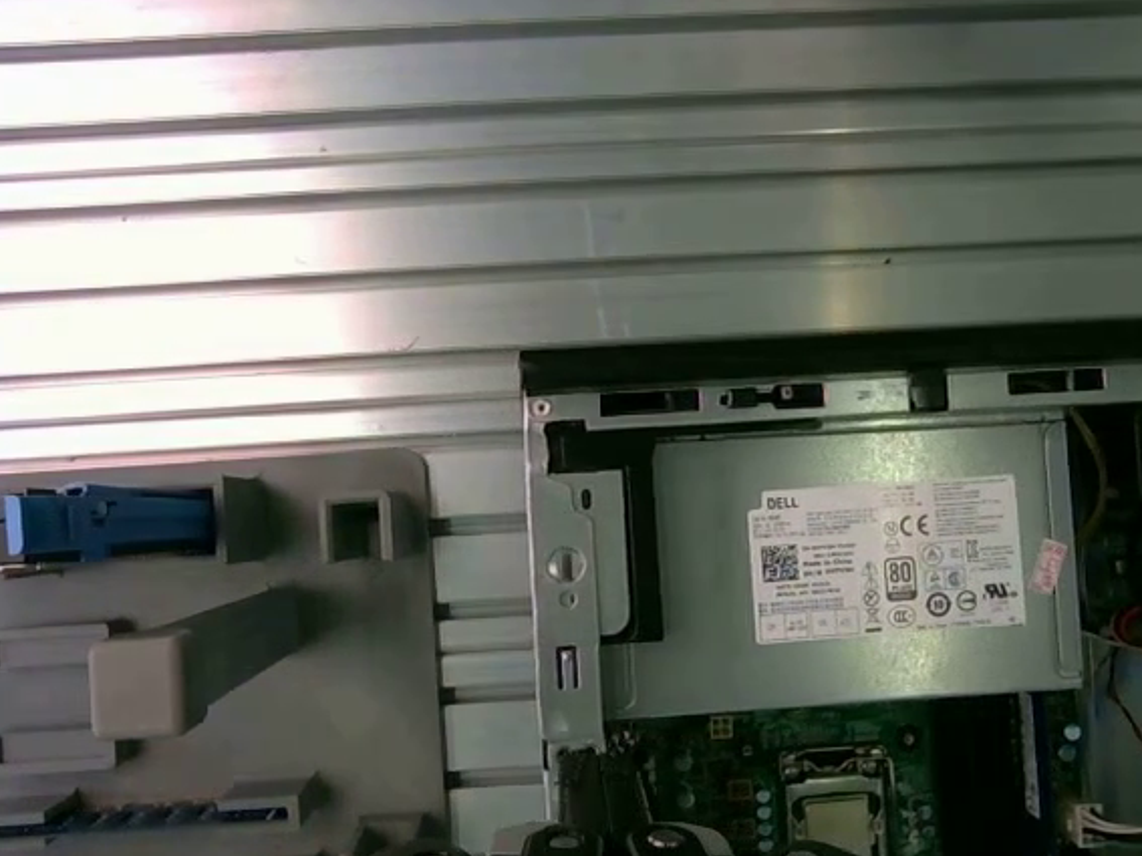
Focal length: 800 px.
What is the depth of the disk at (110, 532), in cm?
26.7
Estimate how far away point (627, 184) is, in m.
0.383
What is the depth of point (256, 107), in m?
0.380
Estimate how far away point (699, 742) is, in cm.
35.8
